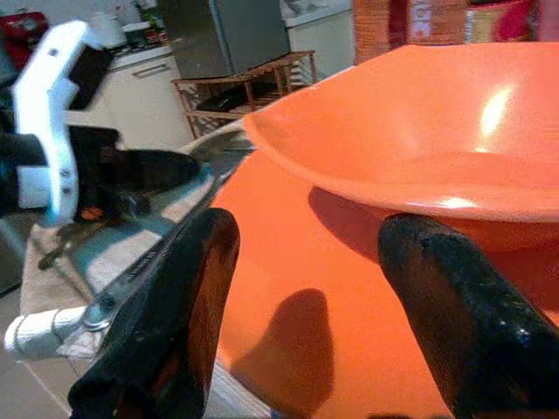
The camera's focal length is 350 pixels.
Query: Where along the depth axis is pixel (101, 314), counting from the camera? Answer in cm.
Result: 17.7 cm
Query: What is the distance between pixel (320, 377) and pixel (483, 141), measured point to point? Answer in cm.
Result: 17.6 cm
Query: Judge whether pixel (400, 274) lies more than 4 cm away from the camera.
Result: yes
